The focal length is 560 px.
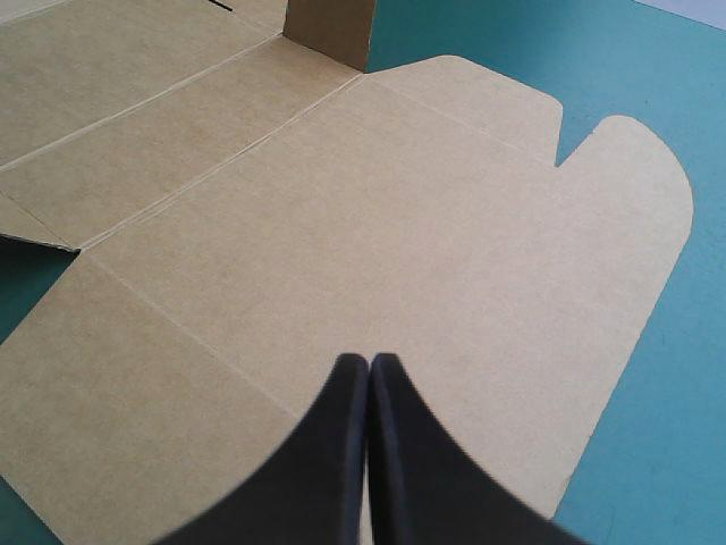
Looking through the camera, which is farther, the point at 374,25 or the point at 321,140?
the point at 374,25

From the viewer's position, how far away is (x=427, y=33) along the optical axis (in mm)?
530

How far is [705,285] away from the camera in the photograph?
35.9cm

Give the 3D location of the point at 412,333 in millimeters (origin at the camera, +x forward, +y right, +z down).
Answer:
(306, 28, 48)

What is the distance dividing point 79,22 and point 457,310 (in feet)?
1.283

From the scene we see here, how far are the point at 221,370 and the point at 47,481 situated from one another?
83 mm

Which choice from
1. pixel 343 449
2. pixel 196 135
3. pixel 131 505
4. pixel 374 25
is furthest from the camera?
pixel 374 25

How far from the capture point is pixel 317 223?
35.1 centimetres

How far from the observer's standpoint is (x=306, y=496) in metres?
0.069

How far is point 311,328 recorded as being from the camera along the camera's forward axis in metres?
0.300

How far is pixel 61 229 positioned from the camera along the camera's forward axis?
323 mm

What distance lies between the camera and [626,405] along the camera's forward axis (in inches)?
11.55

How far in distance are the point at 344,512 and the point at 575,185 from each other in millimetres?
388

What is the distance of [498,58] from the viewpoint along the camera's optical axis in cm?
51.6

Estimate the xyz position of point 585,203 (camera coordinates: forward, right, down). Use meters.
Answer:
(0.399, 0.159, -0.030)

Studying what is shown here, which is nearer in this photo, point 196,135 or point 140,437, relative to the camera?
point 140,437

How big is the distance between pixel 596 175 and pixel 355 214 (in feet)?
0.631

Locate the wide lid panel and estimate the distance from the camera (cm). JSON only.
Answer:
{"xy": [374, 216], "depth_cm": 36.3}
